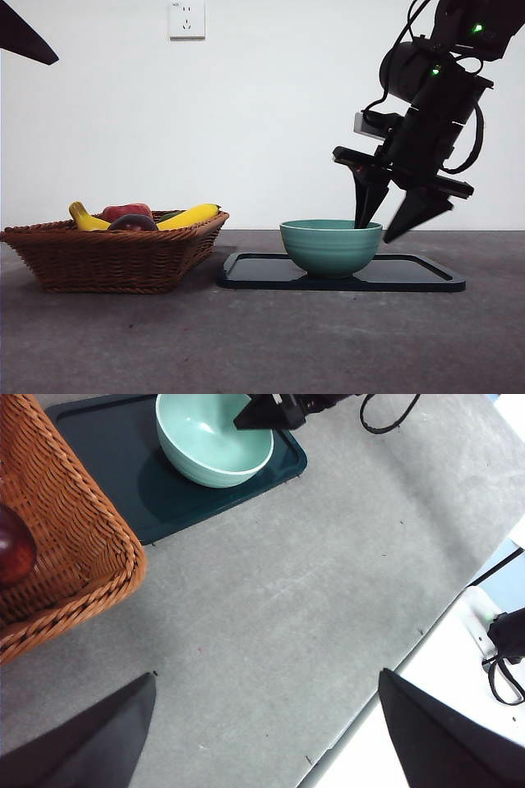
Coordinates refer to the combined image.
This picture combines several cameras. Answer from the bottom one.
sideways move needed to align with the dark maroon round fruit near (12, 549)?
=> Left by 17.0 cm.
In gripper-forward terms, how far away is the dark maroon round fruit near (12, 549) from the tips?
=> 13.7 cm.
Would the jaws have to travel up or down in the wrist-cam image to be aimed directly at the dark maroon round fruit near (12, 549)?
=> Up.
